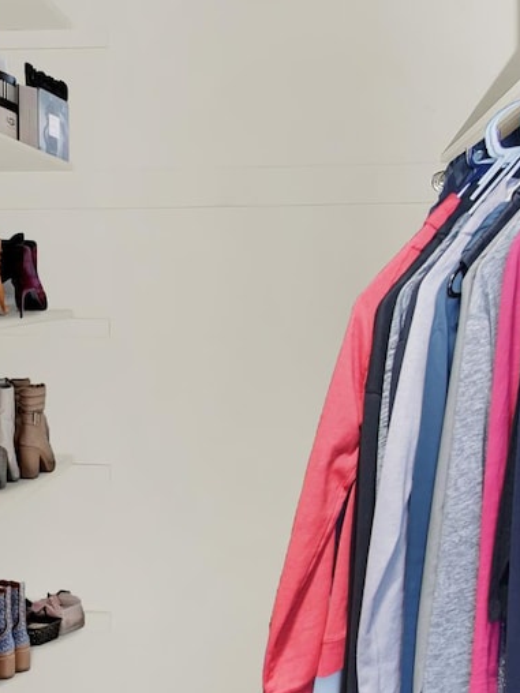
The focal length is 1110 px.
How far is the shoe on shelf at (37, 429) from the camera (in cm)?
231.2
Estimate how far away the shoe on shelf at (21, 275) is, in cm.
230.3
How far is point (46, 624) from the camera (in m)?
2.447
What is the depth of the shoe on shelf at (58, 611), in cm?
253.9
